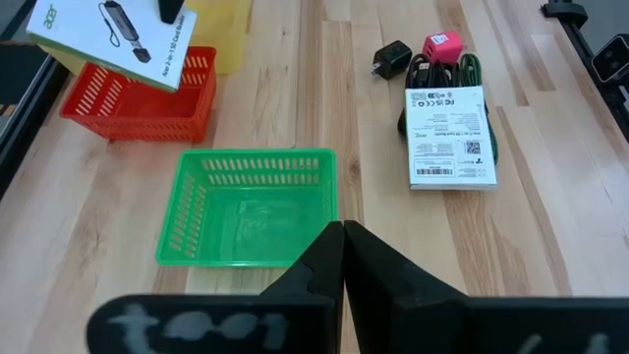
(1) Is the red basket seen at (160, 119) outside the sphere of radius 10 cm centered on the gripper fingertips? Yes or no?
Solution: yes
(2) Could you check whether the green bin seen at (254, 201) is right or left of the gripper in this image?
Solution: left
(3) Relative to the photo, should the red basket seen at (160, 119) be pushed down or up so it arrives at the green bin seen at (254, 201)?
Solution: down
